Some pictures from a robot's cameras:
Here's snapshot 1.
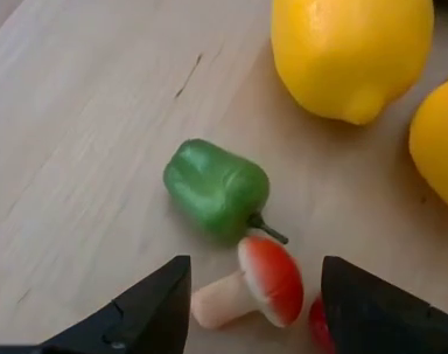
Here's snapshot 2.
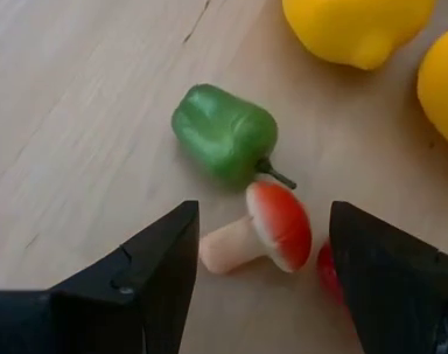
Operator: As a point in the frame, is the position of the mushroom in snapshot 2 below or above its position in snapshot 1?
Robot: Above.
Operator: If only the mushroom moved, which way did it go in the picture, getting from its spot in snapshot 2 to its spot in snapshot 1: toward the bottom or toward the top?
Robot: Toward the bottom.
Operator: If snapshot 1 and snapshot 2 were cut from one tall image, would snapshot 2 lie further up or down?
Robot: Down.
